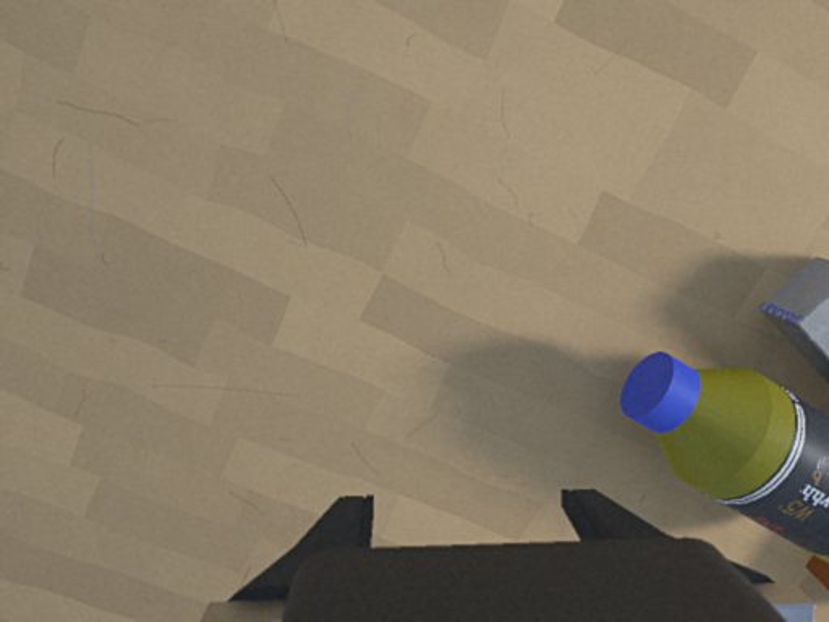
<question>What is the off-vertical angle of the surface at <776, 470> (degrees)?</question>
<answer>89</answer>
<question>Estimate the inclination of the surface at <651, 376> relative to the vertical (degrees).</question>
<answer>0</answer>
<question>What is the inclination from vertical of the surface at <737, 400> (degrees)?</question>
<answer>38</answer>
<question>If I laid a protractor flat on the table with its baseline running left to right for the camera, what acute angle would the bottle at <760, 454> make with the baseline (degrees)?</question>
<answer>31</answer>
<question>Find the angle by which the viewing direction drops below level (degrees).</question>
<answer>75</answer>
